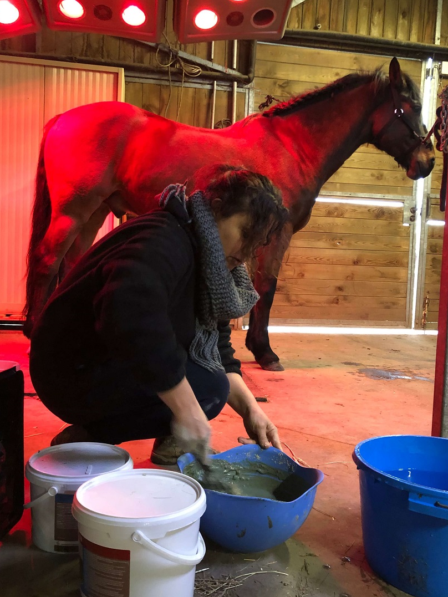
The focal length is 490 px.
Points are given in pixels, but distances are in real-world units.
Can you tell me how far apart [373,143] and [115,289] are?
286 centimetres

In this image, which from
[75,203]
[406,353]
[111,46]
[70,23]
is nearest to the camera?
[70,23]

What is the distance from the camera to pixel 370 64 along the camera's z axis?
5186mm

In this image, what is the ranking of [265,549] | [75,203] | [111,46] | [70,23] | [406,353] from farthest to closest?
[111,46] → [406,353] → [75,203] → [70,23] → [265,549]

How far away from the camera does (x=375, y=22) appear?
5149mm

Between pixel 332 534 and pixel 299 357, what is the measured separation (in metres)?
2.39

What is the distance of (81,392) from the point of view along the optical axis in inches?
44.1

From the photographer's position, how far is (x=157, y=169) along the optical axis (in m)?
2.84

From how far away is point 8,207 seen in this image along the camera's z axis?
13.4ft

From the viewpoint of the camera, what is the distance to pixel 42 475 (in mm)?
1007

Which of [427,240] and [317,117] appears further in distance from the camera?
[427,240]

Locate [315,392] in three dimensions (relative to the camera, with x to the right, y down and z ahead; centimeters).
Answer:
(47, 49, 249)

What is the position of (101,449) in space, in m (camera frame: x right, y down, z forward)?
(-0.29, 0.35, 1.14)

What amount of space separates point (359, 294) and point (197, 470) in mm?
4336

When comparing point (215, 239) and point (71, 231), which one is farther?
point (71, 231)

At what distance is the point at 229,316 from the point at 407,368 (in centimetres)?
245

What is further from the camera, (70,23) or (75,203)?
(75,203)

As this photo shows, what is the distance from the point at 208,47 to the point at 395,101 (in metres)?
2.44

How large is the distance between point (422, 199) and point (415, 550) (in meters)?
4.93

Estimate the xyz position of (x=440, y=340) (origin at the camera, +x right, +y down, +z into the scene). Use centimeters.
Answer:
(66, 13, 147)

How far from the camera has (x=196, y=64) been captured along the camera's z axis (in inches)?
186

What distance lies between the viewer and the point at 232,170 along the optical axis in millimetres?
1123

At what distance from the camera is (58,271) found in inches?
120
